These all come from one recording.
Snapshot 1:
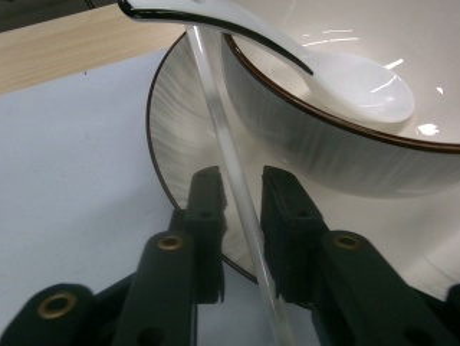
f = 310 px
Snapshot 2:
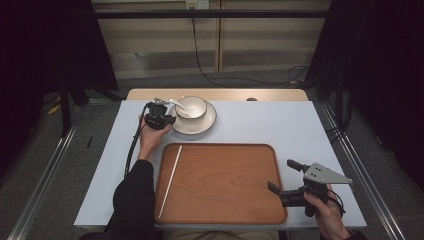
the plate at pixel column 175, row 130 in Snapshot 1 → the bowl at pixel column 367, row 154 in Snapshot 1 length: 0.088m
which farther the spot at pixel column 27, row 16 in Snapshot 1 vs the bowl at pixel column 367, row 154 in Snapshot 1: the spot at pixel column 27, row 16 in Snapshot 1
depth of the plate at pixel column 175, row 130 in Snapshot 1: 0.145m
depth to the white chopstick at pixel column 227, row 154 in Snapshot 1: 0.113m
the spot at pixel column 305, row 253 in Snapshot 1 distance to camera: 0.076m
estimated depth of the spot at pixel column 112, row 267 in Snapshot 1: 0.129m
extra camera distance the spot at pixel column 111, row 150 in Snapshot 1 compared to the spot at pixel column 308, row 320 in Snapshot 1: 0.061m
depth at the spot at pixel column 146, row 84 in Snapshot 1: 0.185m
